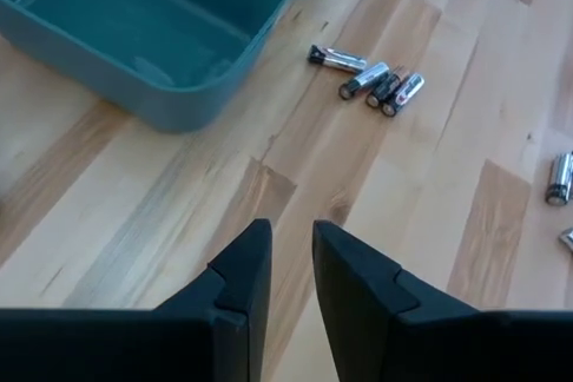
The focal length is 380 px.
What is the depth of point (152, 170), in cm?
26.7
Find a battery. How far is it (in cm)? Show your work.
Position in the image: (323, 57)
Edge pixels: (310, 53), (366, 66)
Size in pixels = √((366 - 310)² + (66 - 53)²) = 57 px
Actual size ≈ 5.0 cm
Distance from the camera = focal length × actual size / size in pixels = 380 × 5.0 / 57 = 33.3 cm
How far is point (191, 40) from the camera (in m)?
0.31
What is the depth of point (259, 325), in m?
0.08
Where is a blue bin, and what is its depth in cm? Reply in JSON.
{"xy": [151, 27], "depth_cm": 30.9}
